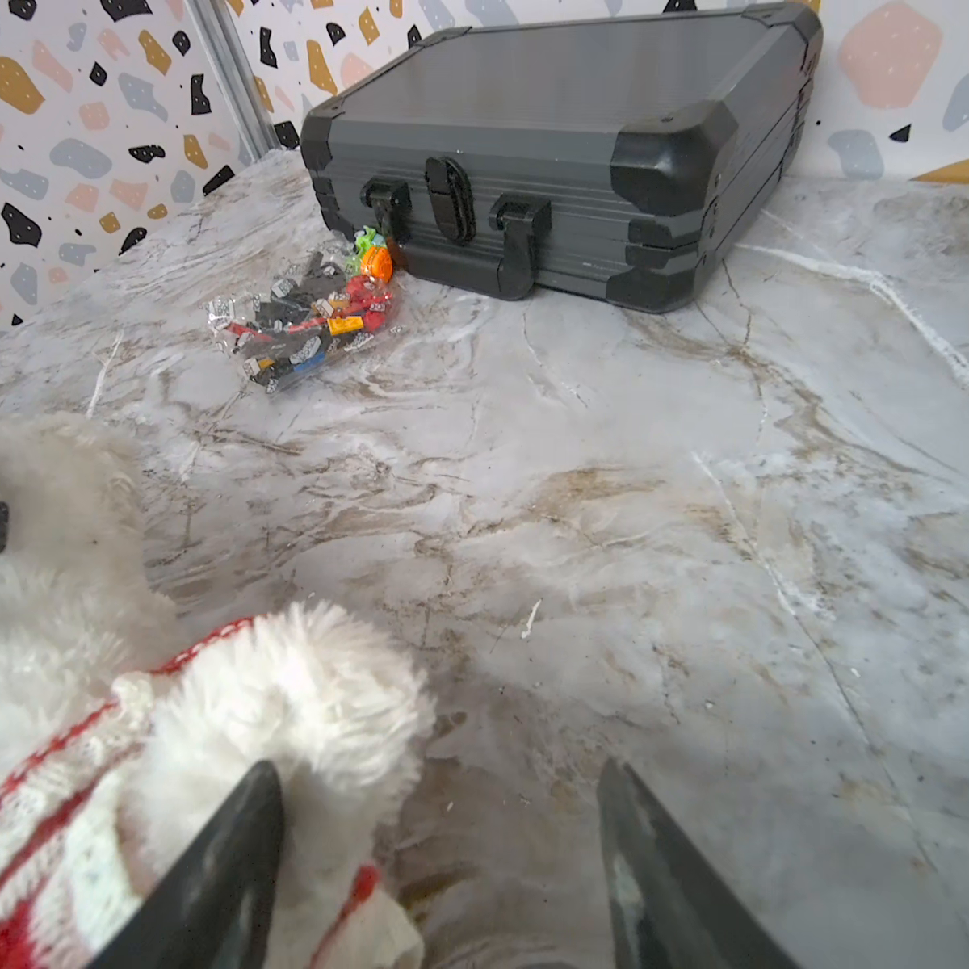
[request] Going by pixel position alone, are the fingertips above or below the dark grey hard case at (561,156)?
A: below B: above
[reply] A
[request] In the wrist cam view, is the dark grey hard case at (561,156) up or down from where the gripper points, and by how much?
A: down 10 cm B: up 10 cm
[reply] B
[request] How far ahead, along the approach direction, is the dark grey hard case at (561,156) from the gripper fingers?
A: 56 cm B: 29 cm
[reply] B
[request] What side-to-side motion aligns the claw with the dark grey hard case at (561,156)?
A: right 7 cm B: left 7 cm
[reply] A
